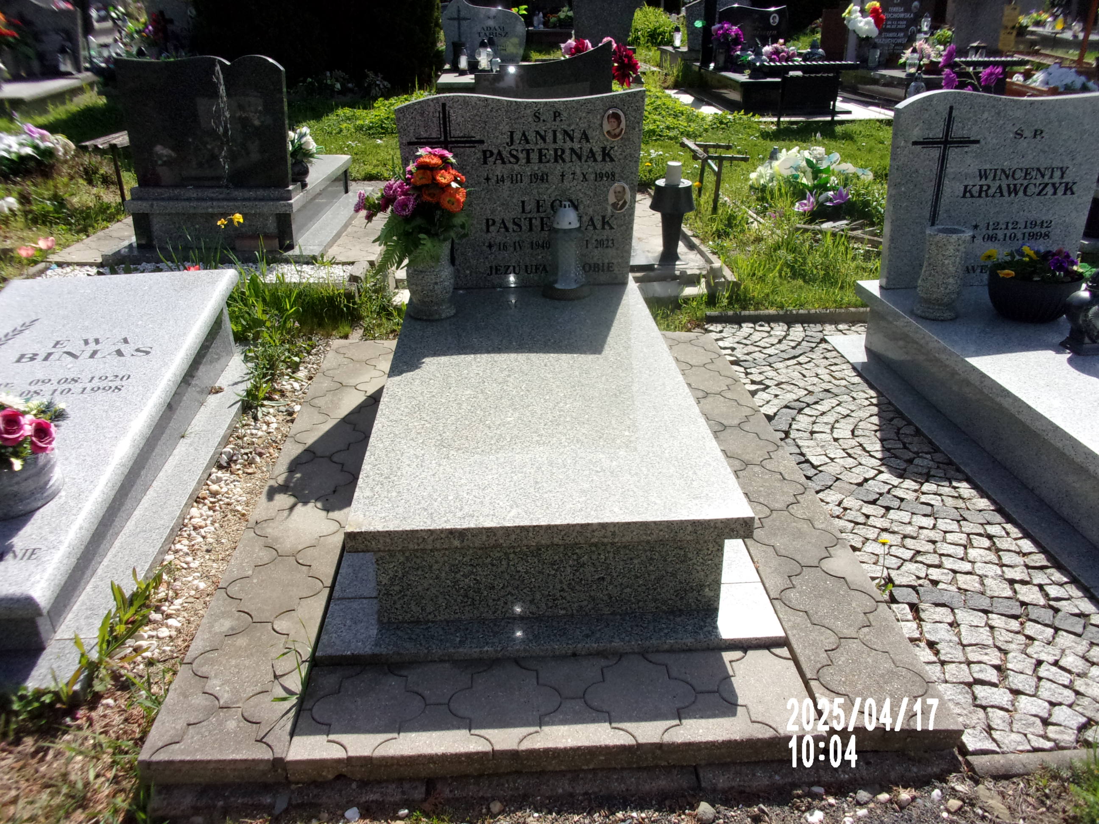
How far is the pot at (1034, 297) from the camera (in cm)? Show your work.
Opposite edges: (988, 278), (1081, 288)
Physical size ≈ 32.2 cm
Apparent size = √((1081 - 988)² + (288 - 278)²) = 94 px
Focal length ≈ 890 px
Depth = focal length · physical size / apparent size = 890 · 32.2 / 94 = 304.9 cm
